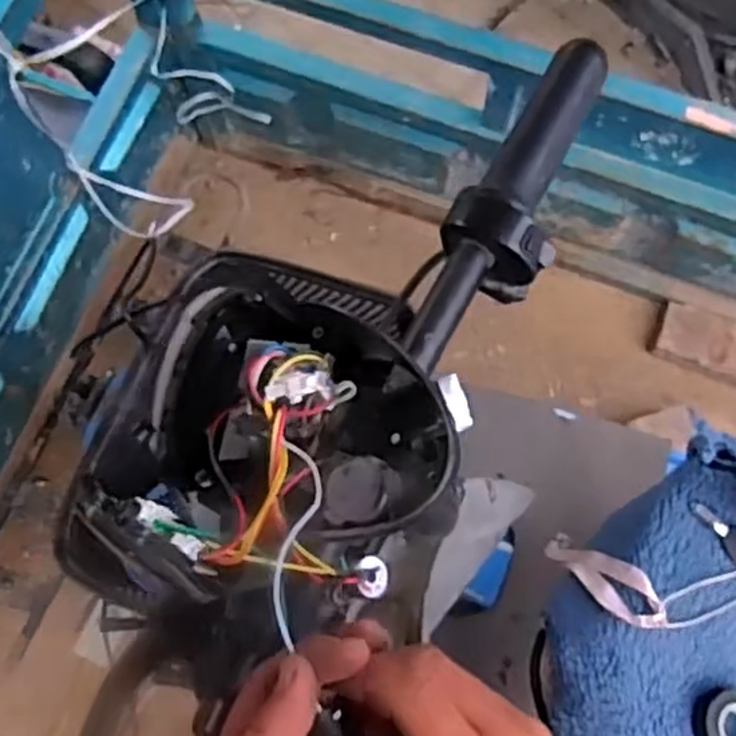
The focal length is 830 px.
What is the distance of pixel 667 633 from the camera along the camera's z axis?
2.333ft

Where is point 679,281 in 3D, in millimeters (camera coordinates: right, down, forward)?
(512, -144, 1365)

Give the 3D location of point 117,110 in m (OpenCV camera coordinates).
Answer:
(-0.357, -0.367, 1.168)

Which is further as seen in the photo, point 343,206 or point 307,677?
point 343,206

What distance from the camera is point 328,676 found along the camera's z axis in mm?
309

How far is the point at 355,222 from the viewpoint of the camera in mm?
1452

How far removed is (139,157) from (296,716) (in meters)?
1.18

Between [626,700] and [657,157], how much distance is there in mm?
714

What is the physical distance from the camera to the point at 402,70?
7.100 ft

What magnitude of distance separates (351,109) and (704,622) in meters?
0.86

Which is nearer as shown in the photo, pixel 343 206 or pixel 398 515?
pixel 398 515

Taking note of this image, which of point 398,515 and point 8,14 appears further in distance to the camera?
point 8,14

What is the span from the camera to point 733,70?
187.3cm

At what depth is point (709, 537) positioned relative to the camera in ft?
2.40

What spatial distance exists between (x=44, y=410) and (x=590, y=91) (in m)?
1.00

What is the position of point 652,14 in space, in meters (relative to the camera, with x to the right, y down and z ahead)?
(0.647, -0.807, 1.877)

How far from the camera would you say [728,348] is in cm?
133.8

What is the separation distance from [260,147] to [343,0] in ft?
1.35

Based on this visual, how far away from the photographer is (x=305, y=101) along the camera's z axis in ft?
4.26

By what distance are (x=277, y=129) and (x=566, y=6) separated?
1.08 m

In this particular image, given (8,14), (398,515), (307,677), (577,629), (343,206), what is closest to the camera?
(307,677)

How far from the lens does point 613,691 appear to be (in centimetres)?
70.5

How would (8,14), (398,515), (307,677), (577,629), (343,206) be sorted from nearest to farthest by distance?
(307,677) → (398,515) → (577,629) → (8,14) → (343,206)
